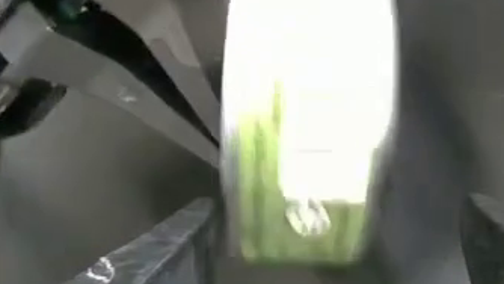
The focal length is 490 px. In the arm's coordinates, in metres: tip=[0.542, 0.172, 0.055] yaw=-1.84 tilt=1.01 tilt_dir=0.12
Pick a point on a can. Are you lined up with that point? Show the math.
Can: at (310, 89)
Going straight down, the gripper lands at: (429, 276)
Gap right in the picture ≈ -0.002 m
Gap up in the picture ≈ 0.026 m
Picture right, in the arm's axes = (cos(yaw), sin(yaw)) = (cos(-1.84), sin(-1.84)) = (-0.266, -0.964)
Picture up, in the arm's axes = (-sin(yaw), cos(yaw)) = (0.964, -0.266)
Move = gap right · picture right + gap up · picture up = -0.002 · (-0.266, -0.964) + 0.026 · (0.964, -0.266) = (0.026, -0.005) m
New position = tip + move = (0.542, 0.172) + (0.026, -0.005) = (0.568, 0.167) m
Length of the move = √(0.026² + (-0.005)²) = 0.026 m
Lined up (within 0.02 m)? 0.026 ≥ 0.02, so no
